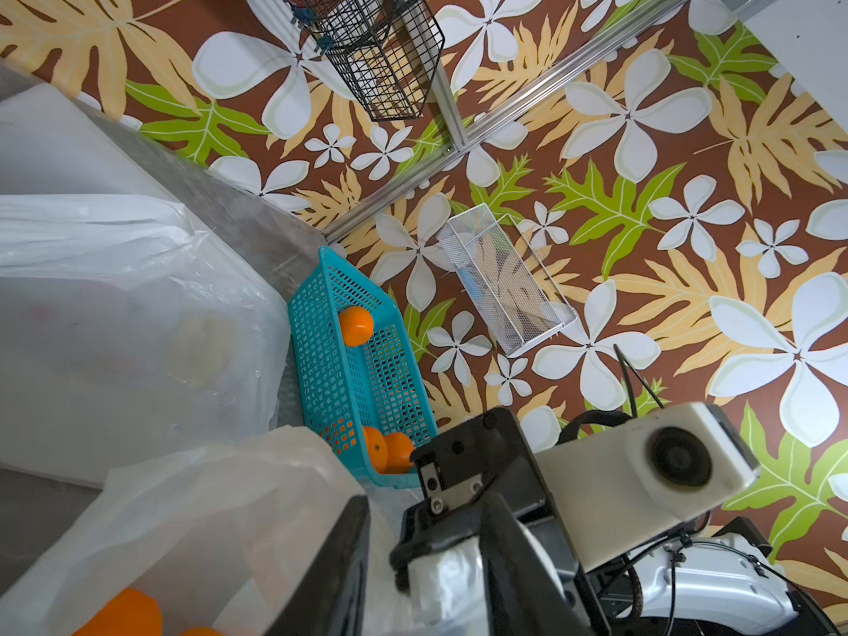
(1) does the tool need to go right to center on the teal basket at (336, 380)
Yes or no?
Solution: no
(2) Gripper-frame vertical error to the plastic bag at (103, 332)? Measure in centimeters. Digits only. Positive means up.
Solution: -6.7
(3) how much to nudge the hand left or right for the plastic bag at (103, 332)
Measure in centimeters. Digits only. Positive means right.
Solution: -28.2
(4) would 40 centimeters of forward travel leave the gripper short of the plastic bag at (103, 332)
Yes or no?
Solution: no
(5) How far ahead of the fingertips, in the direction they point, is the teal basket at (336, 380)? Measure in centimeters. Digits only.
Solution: 31.9
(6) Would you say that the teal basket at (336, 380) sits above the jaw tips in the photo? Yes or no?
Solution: yes
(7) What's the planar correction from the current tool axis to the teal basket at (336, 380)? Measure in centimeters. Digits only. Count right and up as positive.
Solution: (-11.5, -19.6)
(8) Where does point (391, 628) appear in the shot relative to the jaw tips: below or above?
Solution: below
